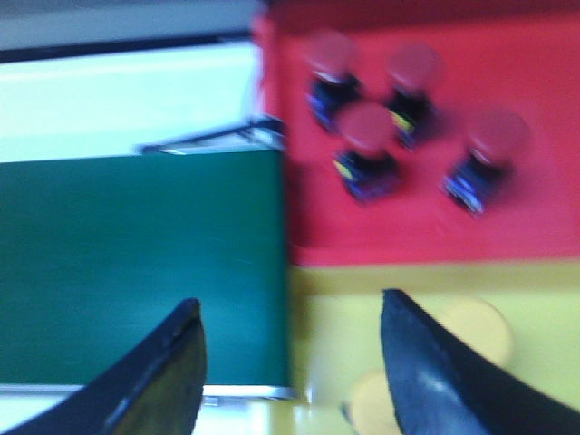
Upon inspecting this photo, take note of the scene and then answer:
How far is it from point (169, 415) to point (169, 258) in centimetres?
19.9

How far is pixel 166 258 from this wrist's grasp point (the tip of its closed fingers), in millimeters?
178

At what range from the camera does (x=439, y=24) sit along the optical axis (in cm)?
42.3

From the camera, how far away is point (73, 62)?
1.474ft

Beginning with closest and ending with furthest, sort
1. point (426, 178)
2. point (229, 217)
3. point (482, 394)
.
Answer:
point (482, 394) → point (229, 217) → point (426, 178)

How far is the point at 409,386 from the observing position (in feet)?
0.305

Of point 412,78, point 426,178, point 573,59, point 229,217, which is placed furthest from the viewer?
point 573,59

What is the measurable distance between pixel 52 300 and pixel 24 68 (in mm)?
292

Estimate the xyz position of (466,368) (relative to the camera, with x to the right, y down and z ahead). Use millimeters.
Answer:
(31, 28, 77)

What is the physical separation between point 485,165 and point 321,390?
18.5 cm

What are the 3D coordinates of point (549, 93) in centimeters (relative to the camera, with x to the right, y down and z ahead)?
(22.7, -9.8, 39.0)

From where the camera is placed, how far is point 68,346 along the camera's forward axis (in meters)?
0.258

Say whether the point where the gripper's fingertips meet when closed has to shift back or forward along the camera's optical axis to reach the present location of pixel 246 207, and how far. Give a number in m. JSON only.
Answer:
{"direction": "forward", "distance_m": 0.171}

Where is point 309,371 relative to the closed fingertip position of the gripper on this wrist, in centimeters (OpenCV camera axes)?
(1.2, 8.1, 19.1)

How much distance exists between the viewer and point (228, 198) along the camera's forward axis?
0.291m

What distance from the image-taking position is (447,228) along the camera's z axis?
0.343m

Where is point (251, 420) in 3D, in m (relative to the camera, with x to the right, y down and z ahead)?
(-0.023, 0.141, 0.297)

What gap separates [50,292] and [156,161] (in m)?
0.104

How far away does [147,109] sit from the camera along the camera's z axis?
1.377ft

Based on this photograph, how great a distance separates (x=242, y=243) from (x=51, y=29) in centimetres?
30.7

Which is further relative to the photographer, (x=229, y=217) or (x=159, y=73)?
(x=159, y=73)

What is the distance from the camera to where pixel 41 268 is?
280mm

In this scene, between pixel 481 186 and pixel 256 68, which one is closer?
pixel 481 186

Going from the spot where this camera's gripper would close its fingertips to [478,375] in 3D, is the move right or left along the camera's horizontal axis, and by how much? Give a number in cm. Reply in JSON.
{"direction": "right", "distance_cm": 2.9}

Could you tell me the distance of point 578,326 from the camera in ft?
1.004

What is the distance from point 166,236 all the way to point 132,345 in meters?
0.068

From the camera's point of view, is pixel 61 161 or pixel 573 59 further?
pixel 573 59
